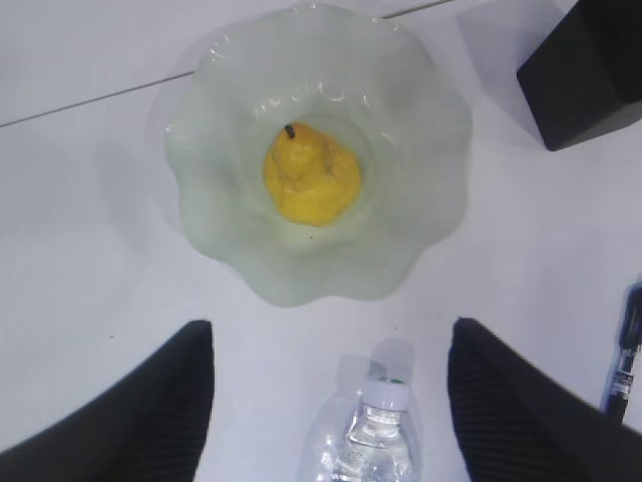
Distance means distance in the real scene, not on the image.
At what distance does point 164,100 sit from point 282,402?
259 millimetres

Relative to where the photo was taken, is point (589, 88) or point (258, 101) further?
point (258, 101)

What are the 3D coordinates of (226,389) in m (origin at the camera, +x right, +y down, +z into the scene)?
(-0.072, 0.125, 0.377)

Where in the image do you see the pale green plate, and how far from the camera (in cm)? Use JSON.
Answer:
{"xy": [402, 242], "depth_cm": 35.5}

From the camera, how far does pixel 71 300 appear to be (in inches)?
15.26

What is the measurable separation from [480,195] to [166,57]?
0.283 m

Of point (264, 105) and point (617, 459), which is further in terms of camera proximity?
point (264, 105)

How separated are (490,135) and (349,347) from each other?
205mm

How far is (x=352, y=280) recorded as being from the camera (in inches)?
13.58

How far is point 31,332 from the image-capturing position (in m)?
0.384

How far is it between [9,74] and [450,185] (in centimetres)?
36.9

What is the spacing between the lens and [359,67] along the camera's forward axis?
383 millimetres

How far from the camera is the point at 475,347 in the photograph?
0.327 feet

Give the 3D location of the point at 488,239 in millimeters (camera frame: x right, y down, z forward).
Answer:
(132, 11, 391)

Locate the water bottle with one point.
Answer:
[377,448]

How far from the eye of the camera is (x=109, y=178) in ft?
1.314

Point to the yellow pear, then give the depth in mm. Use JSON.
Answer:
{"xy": [311, 180], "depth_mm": 329}

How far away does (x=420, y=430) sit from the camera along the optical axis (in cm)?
37.2

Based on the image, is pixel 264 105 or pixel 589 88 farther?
pixel 264 105

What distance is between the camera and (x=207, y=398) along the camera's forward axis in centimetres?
11.4
